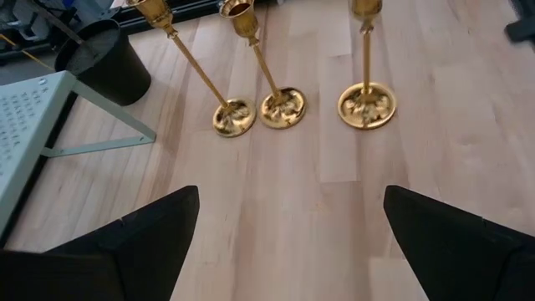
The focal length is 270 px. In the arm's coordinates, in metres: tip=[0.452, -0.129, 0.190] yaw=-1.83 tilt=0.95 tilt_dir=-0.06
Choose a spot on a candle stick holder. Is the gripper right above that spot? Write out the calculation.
Candle stick holder: pixel (235, 116)
Where the gripper would land: (332, 273)
Error right in the image: about -0.105 m
Error up in the image: about 0.202 m
Image right, in the arm's axes = (cos(yaw), sin(yaw)) = (cos(-1.83), sin(-1.83)) = (-0.256, -0.967)
Image up, in the arm's axes = (-sin(yaw), cos(yaw)) = (0.967, -0.256)
Move = error right * image right + error up * image up = -0.105 * (-0.256, -0.967) + 0.202 * (0.967, -0.256) = (0.222, 0.050) m
Goal = tip + move = (0.452, -0.129) + (0.222, 0.050) = (0.674, -0.079) m
Length of the move = sqrt(0.222^2 + 0.050^2) = 0.228 m
Lined up (within 0.02 m)? 0.228 >= 0.02, so no
